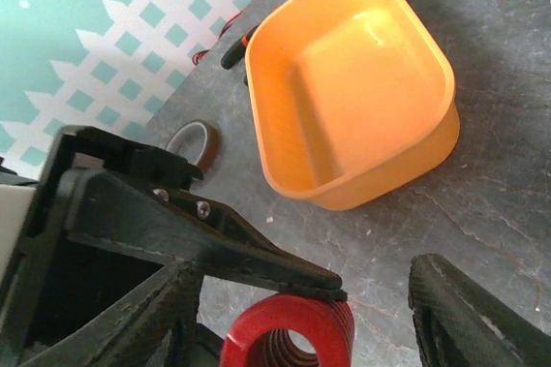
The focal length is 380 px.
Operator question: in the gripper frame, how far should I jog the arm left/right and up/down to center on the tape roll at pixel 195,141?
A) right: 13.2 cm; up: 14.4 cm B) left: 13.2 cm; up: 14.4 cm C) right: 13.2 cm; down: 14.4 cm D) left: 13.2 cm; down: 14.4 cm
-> D)
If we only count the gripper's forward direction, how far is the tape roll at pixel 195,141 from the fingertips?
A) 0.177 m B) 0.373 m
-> B)
